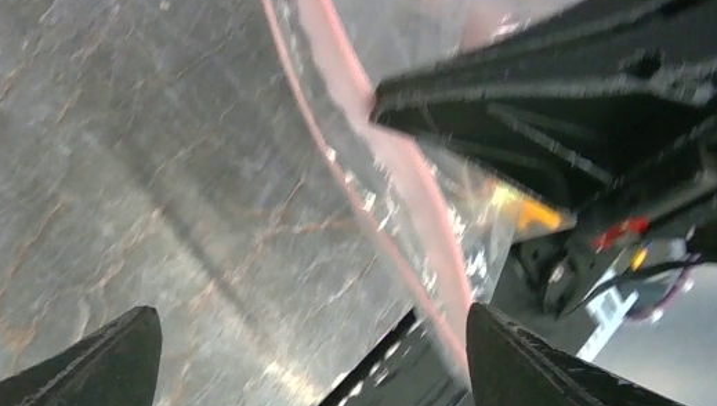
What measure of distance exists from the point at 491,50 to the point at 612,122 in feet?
0.14

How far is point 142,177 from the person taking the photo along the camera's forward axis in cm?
29.7

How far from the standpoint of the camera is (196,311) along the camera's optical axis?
0.30 metres

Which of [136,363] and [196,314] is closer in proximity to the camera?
[136,363]

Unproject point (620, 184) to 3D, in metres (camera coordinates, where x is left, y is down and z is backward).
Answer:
(-0.083, -0.006, -0.197)

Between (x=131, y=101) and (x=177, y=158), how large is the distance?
36 millimetres

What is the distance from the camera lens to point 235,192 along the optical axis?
0.32m

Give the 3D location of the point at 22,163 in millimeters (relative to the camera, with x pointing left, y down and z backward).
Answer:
(157, -18, -270)

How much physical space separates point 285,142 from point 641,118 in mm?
201

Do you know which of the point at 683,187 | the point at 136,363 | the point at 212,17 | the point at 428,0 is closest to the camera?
the point at 136,363

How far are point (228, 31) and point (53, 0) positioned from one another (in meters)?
0.09

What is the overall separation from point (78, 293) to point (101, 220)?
3.7cm

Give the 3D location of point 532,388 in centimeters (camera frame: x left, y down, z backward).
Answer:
(-3.0, 3.2, -10.3)

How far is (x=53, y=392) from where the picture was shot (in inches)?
3.43

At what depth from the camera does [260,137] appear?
0.33m

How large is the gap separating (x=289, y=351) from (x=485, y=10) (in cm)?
26.5

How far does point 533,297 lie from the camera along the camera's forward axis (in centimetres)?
42.2

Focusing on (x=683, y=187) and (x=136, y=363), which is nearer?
(x=136, y=363)

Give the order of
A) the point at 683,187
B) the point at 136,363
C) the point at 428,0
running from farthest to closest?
the point at 428,0
the point at 683,187
the point at 136,363

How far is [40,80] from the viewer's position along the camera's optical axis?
0.910 ft

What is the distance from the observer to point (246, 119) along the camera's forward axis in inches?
12.95

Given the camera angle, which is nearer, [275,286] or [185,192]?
[185,192]

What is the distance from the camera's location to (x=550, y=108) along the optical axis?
7.32 inches
